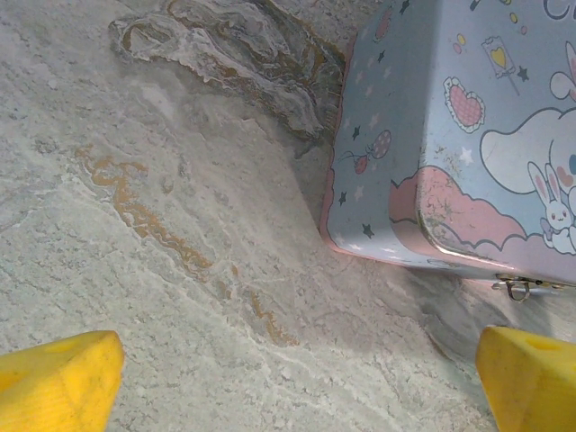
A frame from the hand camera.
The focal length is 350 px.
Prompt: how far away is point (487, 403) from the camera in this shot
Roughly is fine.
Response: 0.20 metres

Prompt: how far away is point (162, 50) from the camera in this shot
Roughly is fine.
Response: 0.16 metres

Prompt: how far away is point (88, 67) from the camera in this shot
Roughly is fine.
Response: 0.15 metres

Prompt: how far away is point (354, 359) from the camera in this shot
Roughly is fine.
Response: 0.17 metres

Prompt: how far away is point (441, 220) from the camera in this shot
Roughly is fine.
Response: 0.11 metres

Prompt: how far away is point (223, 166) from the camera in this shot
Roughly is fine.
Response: 0.16 metres

